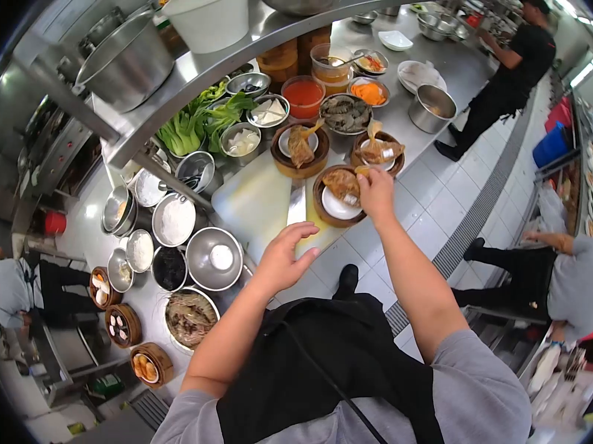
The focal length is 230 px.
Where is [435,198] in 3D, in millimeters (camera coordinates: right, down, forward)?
(1085, -183, 1543)

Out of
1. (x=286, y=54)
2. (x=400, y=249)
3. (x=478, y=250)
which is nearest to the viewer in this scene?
(x=400, y=249)

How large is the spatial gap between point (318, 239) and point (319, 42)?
669 mm

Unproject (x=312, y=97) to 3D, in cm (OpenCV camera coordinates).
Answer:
(5.1, -42.1, 68.5)

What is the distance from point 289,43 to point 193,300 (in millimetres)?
825

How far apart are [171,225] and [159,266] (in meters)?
0.137

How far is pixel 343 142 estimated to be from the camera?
2.357 ft

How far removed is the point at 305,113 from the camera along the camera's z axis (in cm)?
70.0

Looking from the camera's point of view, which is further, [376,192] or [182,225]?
[182,225]

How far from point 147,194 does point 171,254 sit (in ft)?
0.858

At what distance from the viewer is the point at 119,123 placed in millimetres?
263

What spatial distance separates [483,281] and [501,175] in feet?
3.604

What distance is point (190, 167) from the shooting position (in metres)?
0.642

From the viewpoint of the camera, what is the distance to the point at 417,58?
2.470 ft

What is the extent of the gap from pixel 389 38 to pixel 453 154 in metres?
1.244

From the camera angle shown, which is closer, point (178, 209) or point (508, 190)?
point (178, 209)

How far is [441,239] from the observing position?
4.803 ft

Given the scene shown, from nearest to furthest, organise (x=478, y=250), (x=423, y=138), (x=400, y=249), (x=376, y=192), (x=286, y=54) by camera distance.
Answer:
(x=400, y=249) → (x=376, y=192) → (x=286, y=54) → (x=423, y=138) → (x=478, y=250)

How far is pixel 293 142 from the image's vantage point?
57.9 cm

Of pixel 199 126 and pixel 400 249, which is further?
pixel 199 126

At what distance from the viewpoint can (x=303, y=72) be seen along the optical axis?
2.322 feet

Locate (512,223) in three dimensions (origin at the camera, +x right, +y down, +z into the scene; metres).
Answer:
(2.035, 0.027, 1.426)

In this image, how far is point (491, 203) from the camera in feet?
4.981
